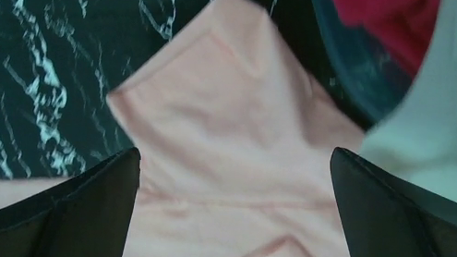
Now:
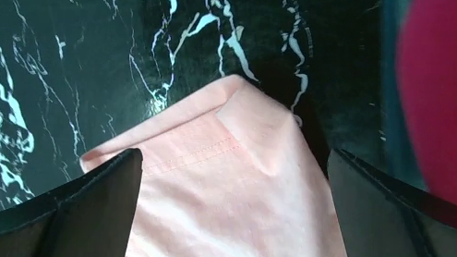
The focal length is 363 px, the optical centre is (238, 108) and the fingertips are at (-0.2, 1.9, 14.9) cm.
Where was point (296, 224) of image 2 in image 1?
[281, 105]
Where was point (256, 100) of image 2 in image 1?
[238, 6]
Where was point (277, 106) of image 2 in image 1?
[254, 7]
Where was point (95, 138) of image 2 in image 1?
[117, 79]
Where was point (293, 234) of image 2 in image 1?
[280, 116]
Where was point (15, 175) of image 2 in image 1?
[52, 131]
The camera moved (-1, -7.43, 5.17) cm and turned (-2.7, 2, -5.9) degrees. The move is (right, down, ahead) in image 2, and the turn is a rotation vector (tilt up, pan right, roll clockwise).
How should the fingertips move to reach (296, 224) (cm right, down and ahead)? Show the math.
Match in image 1: (281, 105)
Lens distortion: small
Without the rotation = (281, 105) rotated by (2.7, -2, 5.9) degrees = (269, 92)
Shift in y = 92 - 224 = -132 px
Pixels from centre = 92 - 108 = -16 px
Depth = (focal length * move down - pixels from centre * move ahead) / shift = (363 * (-7.43) - (-16) * 5.17) / (-132) = (-2697.09 - (-82.72)) / (-132) = -2614.37 / (-132) = 19.8 cm
Right of the camera = (x - centre x) * depth / focal length = (296 - 238) * 19.8 / 363 = 3.2 cm
Down from the camera = (y - centre y) * depth / focal length = (224 - 108) * 19.8 / 363 = 6.3 cm
From the fingertips = (right, down, depth) - fingertips = (3.2, 6.3, 19.8) - (-0.2, 1.9, 14.9) = (3.4, 4.4, 4.9) cm
If I closed now, would that point be between the fingertips? no
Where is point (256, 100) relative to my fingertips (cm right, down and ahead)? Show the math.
Match in image 1: (238, 6)
Lens distortion: small
Without the rotation = (238, 6) rotated by (2.7, -2, 5.9) degrees = (237, -13)
Shift in y = -13 - 100 = -113 px
Pixels from centre = -13 - 108 = -121 px
Depth = (focal length * move down - pixels from centre * move ahead) / shift = (363 * (-7.43) - (-121) * 5.17) / (-113) = (-2697.09 - (-625.57)) / (-113) = -2071.52 / (-113) = 18.3 cm
Right of the camera = (x - centre x) * depth / focal length = (256 - 238) * 18.3 / 363 = 0.9 cm
Down from the camera = (y - centre y) * depth / focal length = (100 - 108) * 18.3 / 363 = -0.4 cm
From the fingertips = (right, down, depth) - fingertips = (0.9, -0.4, 18.3) - (-0.2, 1.9, 14.9) = (1.1, -2.3, 3.4) cm
If I closed now, would that point be between the fingertips? no
